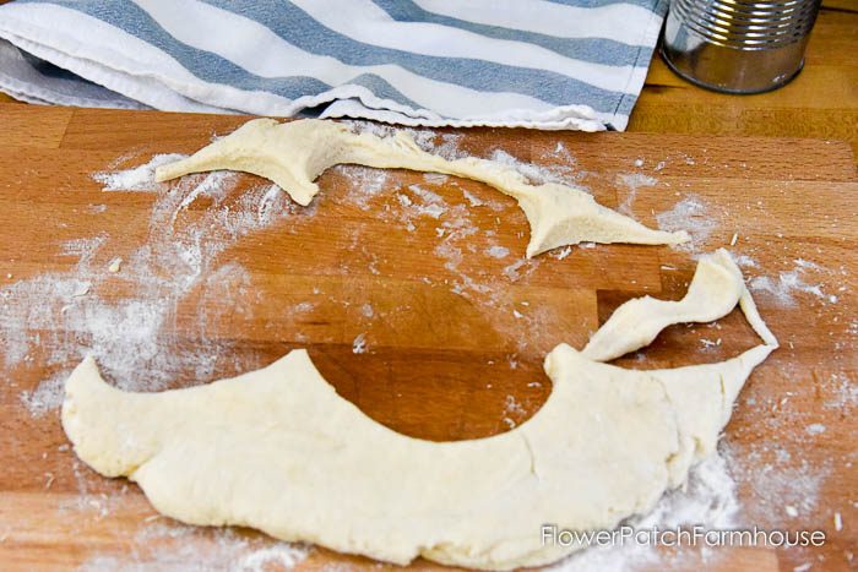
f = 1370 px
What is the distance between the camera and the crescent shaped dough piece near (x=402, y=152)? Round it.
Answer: 59 cm.
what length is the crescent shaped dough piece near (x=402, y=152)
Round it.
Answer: 22 cm.
